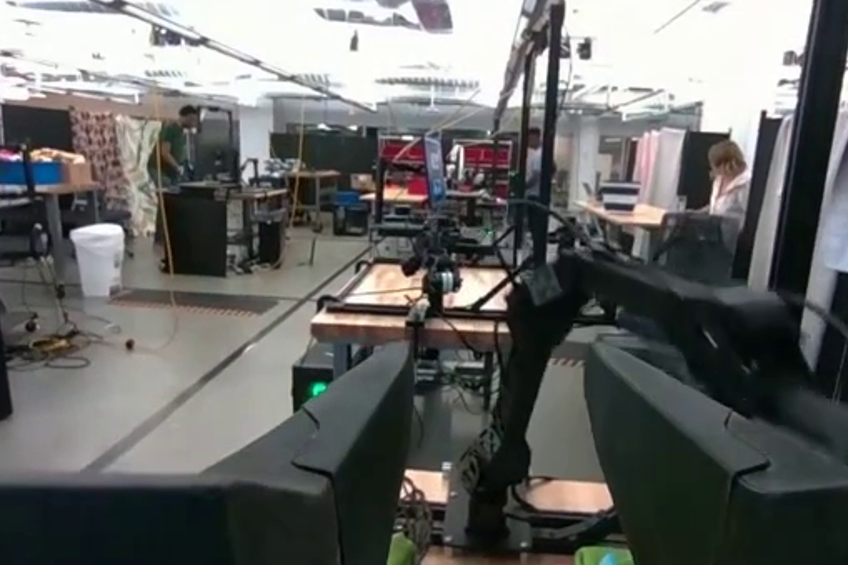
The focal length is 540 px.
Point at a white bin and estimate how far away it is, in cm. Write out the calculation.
Pixel: (95, 239)
Edges: (97, 224), (97, 295)
Apparent size = 295 - 224 = 71 px
Physical size: about 66.0 cm
Distance from the camera = focal length * physical size / apparent size = 540 * 66.0 / 71 = 502.0 cm
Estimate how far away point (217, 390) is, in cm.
325.5
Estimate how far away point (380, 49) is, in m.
5.458
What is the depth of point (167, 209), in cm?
545.8
